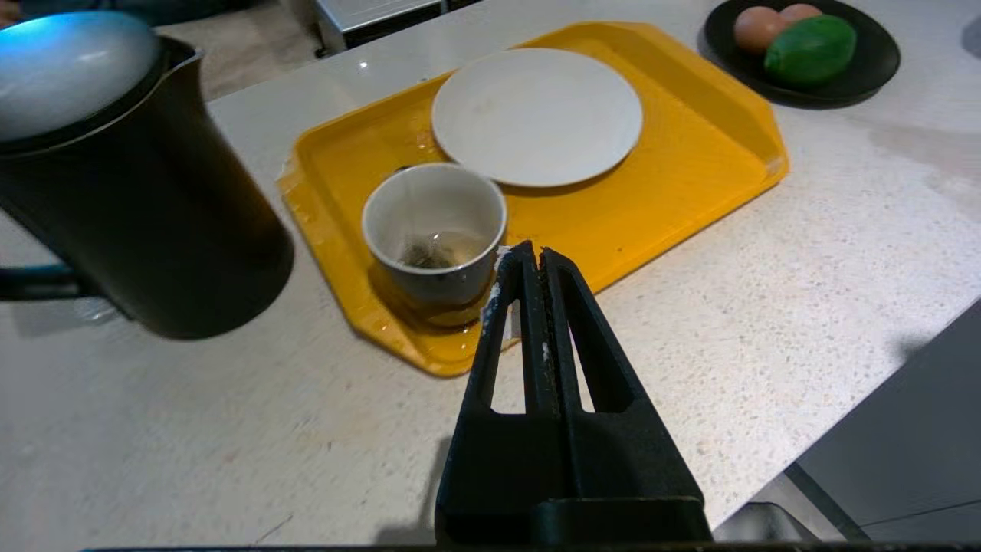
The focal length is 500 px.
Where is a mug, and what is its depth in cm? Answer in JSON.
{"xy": [435, 229], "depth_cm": 36.6}
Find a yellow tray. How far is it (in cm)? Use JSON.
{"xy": [690, 153], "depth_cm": 47.5}
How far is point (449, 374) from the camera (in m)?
0.348
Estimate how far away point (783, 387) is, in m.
0.346
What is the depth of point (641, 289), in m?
0.393
